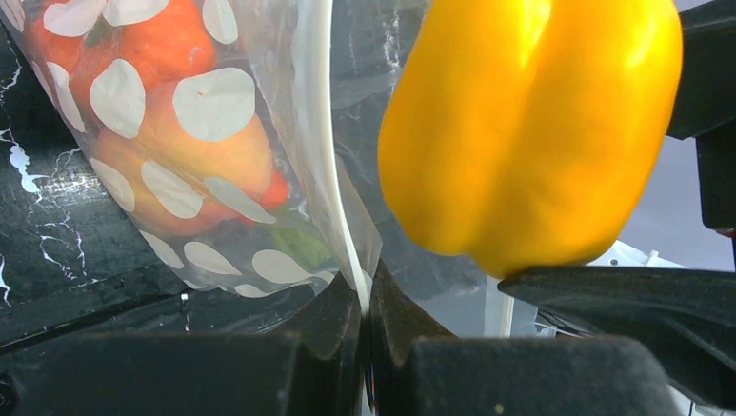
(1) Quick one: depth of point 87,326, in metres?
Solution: 0.288
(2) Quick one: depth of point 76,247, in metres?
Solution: 0.272
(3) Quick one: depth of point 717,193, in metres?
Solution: 0.147
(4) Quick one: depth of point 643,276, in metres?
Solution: 0.101
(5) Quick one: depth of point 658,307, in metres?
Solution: 0.099
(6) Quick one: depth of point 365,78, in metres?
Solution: 0.388
